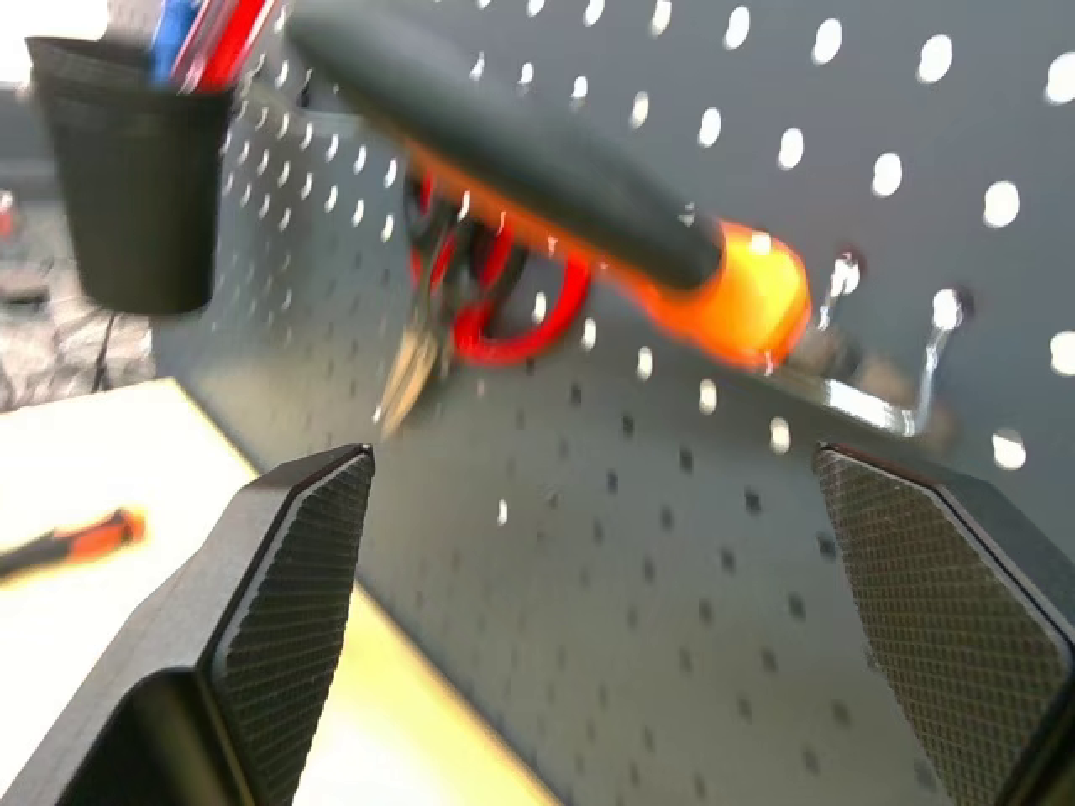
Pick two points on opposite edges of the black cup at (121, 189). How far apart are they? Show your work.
Physical size ≈ 11.9 cm
Edge pixels: (114, 309), (131, 44)
Apparent size = √((131 − 114)² + (309 − 44)²) = 266 px
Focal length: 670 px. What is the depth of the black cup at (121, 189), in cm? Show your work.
Depth = focal length × physical size ÷ apparent size = 670 × 11.9 ÷ 266 = 30.0 cm
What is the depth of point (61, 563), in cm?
39.4
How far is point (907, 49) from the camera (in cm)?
14.1
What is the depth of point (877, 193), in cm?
15.1
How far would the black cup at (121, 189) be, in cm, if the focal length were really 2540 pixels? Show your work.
Depth = focal length × physical size ÷ apparent size = 2540 × 11.9 ÷ 266 = 113.6 cm
